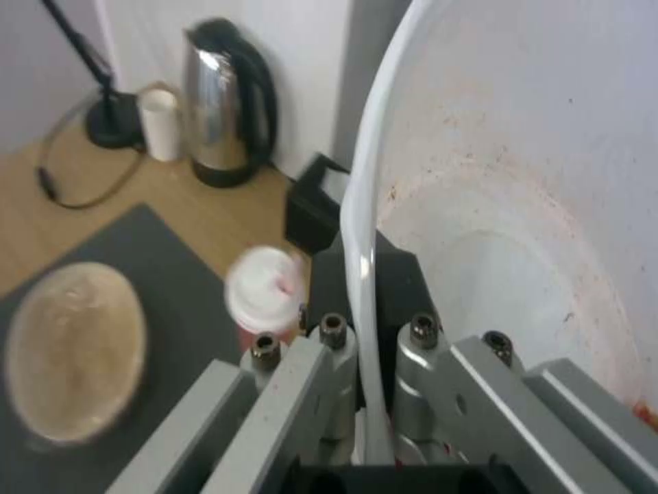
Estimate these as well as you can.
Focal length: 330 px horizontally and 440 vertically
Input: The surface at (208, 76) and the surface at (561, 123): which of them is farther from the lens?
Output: Looks like the surface at (208, 76).
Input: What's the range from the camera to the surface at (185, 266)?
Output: Around 610 mm.
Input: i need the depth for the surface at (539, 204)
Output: 190 mm.
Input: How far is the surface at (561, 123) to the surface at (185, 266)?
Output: That's roughly 588 mm.
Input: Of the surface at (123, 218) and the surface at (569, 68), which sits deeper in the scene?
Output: That's the surface at (123, 218).
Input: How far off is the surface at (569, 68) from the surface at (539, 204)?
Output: About 55 mm, straight-line.
